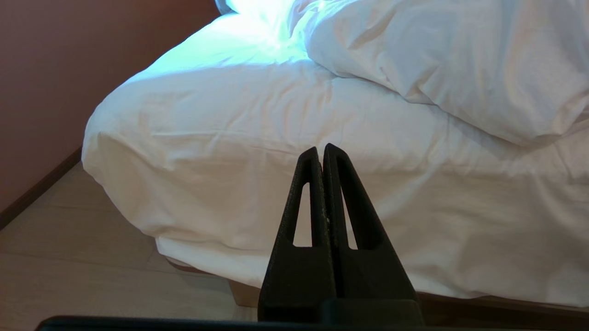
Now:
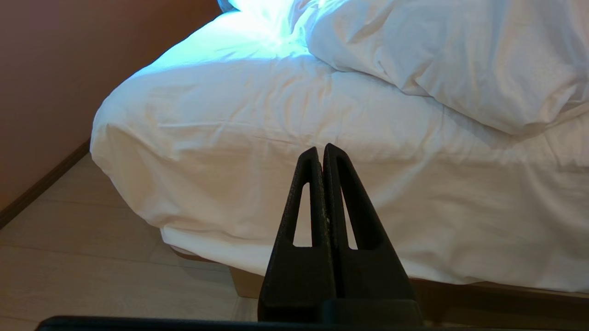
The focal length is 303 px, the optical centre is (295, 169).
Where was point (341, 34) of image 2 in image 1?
[342, 39]
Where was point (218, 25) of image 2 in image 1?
[215, 28]
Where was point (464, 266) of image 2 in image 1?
[470, 280]
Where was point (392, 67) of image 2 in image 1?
[395, 74]
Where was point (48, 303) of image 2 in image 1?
[41, 312]
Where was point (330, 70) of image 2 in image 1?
[330, 75]
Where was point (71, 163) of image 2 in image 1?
[67, 167]
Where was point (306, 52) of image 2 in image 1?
[305, 57]
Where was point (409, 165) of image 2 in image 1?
[413, 177]
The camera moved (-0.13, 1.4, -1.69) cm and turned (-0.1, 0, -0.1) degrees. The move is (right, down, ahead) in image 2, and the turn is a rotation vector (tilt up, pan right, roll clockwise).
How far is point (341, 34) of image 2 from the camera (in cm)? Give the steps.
Same point in image 1: (342, 39)
Lens distortion: small
Without the rotation = (342, 39) rotated by (0.1, 0, 0.1) degrees = (342, 38)
Shift in y = 38 - 34 = 4 px, too small to triangulate
Depth ≈ 47.6 cm
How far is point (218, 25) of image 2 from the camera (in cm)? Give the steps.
Same point in image 1: (215, 28)
Lens distortion: small
Without the rotation = (215, 28) rotated by (0.1, 0, 0.1) degrees = (215, 27)
Shift in x = 215 - 218 = -3 px, too small to triangulate
Depth ≈ 75.1 cm
